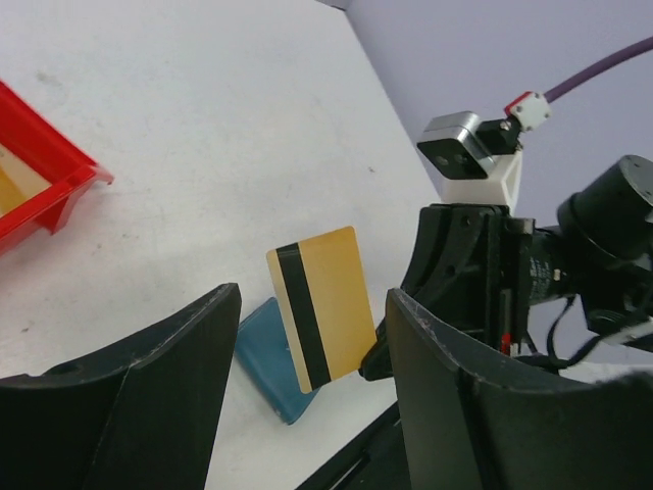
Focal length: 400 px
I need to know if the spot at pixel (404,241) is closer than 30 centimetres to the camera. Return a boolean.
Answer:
false
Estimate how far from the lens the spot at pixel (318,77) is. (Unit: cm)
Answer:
about 68.1 centimetres
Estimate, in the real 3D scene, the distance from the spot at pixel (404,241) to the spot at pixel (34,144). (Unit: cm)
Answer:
about 49.7 centimetres
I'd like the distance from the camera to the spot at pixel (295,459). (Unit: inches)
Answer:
about 14.9 inches
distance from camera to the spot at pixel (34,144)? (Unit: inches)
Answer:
about 12.0 inches
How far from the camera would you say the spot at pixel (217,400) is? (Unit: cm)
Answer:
about 12.4 centimetres
